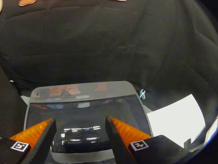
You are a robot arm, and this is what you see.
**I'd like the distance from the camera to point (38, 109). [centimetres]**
27.7

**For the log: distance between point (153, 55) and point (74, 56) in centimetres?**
72.1

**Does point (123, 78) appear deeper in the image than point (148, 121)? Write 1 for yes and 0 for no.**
1

